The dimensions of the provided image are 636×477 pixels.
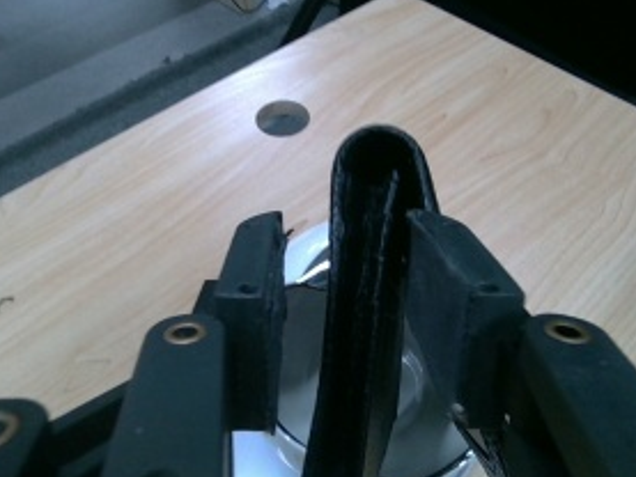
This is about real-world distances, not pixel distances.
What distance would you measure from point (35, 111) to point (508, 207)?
138.9cm

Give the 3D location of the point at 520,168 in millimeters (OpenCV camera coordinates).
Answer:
(168, -59, 420)

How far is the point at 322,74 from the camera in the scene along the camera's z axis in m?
0.493

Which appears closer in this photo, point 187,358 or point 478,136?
point 187,358

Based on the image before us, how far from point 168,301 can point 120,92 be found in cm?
125.5

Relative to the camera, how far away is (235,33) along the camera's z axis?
5.207ft

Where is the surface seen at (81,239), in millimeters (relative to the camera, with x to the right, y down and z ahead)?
(-182, 1, 375)

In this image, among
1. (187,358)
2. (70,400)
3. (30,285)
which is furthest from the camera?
(30,285)

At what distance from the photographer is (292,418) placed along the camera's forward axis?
21.7 cm

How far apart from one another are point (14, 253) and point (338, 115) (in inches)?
11.51

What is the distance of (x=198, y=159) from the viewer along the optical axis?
1.392 ft

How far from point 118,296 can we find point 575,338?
32.9cm

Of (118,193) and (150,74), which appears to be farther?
(150,74)

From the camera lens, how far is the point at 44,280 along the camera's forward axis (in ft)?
1.159

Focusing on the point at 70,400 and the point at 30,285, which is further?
the point at 30,285

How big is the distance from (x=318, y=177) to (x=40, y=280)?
0.226 m

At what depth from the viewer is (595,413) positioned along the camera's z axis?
5.6 centimetres

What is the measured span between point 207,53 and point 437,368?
1.596m

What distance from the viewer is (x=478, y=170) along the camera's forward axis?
1.375ft

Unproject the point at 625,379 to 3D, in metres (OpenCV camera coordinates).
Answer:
(0.037, 0.017, 0.061)

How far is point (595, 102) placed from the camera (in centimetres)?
47.1

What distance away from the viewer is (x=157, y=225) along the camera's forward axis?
0.383 meters

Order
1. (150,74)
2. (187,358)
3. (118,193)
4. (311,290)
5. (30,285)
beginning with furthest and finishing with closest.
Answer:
(150,74), (118,193), (30,285), (311,290), (187,358)
